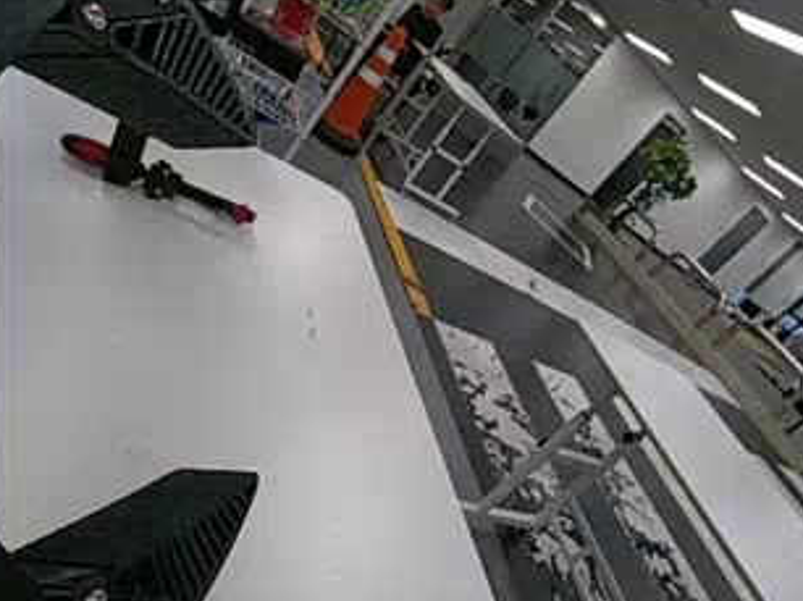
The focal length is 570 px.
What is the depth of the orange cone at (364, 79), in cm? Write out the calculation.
Physical size ≈ 57.2 cm
Edge pixels: (338, 136), (380, 45)
Size in pixels = √((380 - 338)² + (136 - 45)²) = 100 px
Distance = focal length · physical size / size in pixels = 570 · 57.2 / 100 = 326.0 cm
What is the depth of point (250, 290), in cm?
62.6
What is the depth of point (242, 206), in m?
0.669
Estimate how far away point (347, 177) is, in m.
3.310
